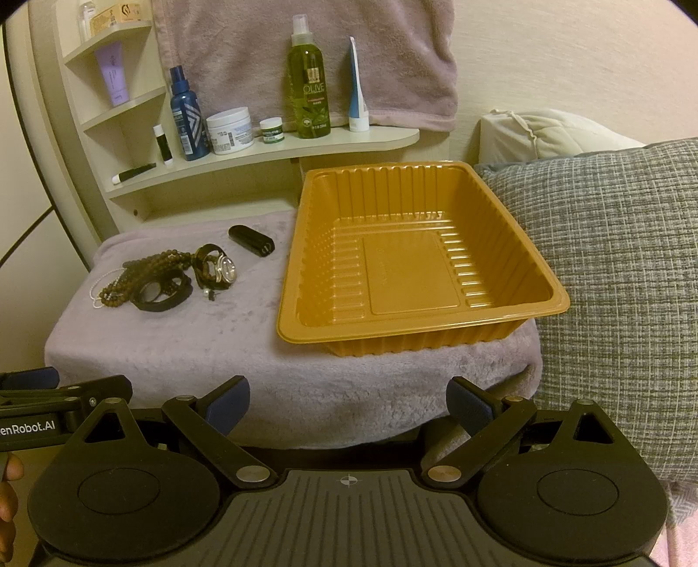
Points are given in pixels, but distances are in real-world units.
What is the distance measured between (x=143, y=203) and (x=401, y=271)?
1.591 feet

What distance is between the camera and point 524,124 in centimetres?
35.9

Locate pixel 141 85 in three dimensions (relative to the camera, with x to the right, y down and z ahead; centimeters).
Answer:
(-33.7, -34.7, 35.8)

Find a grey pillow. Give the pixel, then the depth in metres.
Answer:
(611, 262), 0.230 metres

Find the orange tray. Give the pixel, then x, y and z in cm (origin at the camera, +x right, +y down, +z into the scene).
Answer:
(563, 301), at (15.6, 0.1, 20.2)

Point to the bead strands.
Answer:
(144,271)

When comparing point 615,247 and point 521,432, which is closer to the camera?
point 521,432

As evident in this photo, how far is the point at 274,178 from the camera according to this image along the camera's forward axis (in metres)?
0.49

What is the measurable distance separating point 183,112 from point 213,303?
0.28 meters

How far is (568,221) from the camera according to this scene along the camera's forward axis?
273mm

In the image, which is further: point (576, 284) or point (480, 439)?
point (576, 284)

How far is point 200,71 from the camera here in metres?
0.35

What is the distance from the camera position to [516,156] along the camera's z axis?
1.282ft

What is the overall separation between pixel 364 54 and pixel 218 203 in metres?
0.33

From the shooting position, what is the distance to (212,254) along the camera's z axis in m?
0.38

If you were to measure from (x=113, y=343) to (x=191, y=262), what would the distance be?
5.41 inches

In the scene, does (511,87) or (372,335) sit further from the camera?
(511,87)

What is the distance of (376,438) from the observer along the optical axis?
319 mm

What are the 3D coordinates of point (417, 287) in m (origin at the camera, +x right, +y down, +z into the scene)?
(0.068, -0.012, 0.327)

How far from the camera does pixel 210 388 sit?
28.4 centimetres
